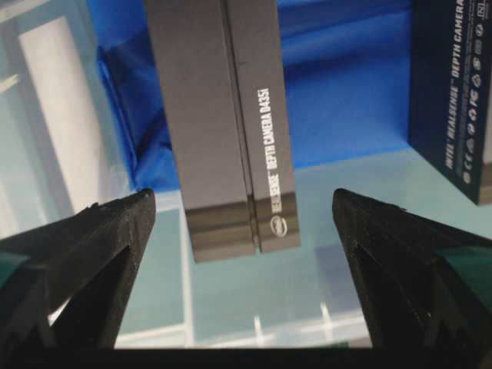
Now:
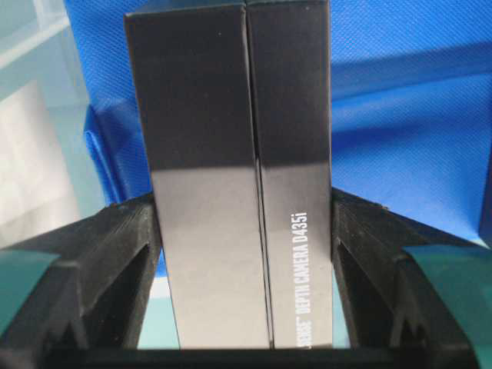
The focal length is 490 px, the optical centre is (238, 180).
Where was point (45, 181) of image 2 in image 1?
[74, 86]
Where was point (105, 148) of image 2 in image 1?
[112, 79]
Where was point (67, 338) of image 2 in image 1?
on the gripper
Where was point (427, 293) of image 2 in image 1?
on the gripper
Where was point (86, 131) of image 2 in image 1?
[98, 61]
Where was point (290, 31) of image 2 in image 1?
out of view
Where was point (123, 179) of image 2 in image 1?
[126, 105]
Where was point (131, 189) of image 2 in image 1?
[132, 114]
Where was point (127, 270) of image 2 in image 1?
on the gripper
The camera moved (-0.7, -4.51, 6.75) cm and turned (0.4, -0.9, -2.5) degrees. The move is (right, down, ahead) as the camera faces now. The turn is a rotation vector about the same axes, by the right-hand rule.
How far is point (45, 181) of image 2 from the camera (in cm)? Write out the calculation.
In image 1: (74, 86)
Lens distortion: small
Corrected for the turn = (74, 86) rotated by (-0.4, 0.9, 2.5) degrees = (87, 83)
Disparity in y = 83 - 181 = -98 px
Pixels from centre = 83 - 180 = -97 px
Depth = (focal length * move down - pixels from centre * move ahead) / disparity = (490 * (-4.51) - (-97) * 6.75) / (-98) = (-2209.9 - (-654.75)) / (-98) = -1555.15 / (-98) = 15.9 cm
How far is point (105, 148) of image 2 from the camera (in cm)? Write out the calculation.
In image 1: (112, 79)
Lens distortion: small
Corrected for the turn = (112, 79) rotated by (-0.4, 0.9, 2.5) degrees = (125, 78)
Disparity in y = 78 - 148 = -70 px
Pixels from centre = 78 - 180 = -102 px
Depth = (focal length * move down - pixels from centre * move ahead) / disparity = (490 * (-4.51) - (-102) * 6.75) / (-70) = (-2209.9 - (-688.5)) / (-70) = -1521.4 / (-70) = 21.7 cm
